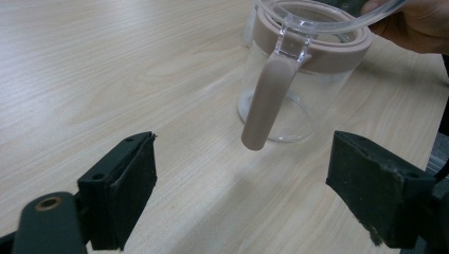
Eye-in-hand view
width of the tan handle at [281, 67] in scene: 1.6 cm
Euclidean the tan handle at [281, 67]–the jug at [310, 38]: 2.0 cm
